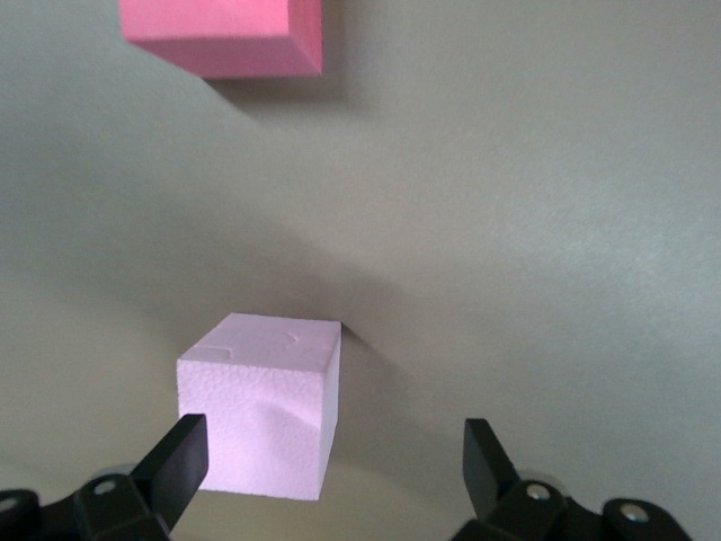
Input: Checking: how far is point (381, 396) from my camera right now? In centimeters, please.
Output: 23.9 cm
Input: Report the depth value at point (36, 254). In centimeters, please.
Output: 23.6 cm
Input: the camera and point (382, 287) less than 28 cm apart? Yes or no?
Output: yes
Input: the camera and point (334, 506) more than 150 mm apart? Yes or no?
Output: yes
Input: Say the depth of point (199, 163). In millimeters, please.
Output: 218 mm
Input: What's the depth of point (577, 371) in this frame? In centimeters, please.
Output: 22.7 cm
